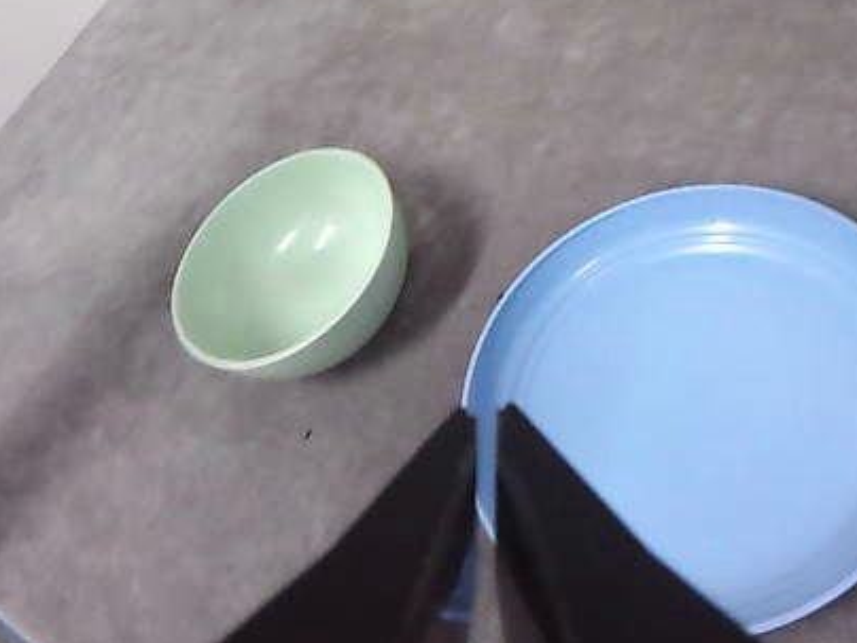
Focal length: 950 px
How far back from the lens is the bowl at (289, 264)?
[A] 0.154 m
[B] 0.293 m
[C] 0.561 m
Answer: C
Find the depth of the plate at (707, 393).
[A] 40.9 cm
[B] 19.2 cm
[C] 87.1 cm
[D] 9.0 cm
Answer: A
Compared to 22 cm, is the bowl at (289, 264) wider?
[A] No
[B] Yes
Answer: A
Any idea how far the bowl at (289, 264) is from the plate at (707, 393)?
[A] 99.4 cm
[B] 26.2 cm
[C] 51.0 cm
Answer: B
